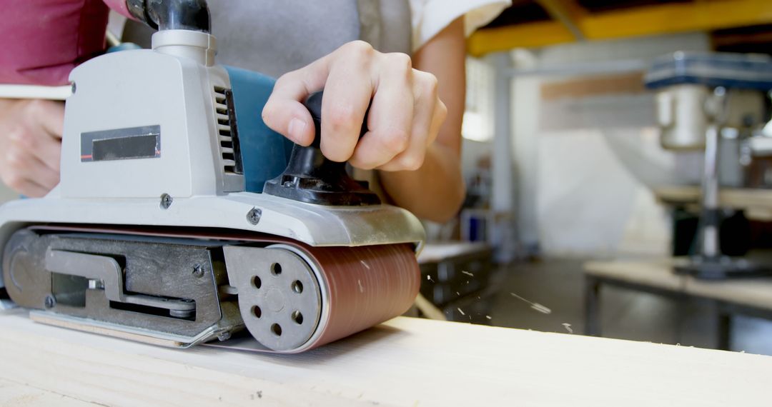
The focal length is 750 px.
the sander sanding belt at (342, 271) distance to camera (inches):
15.7
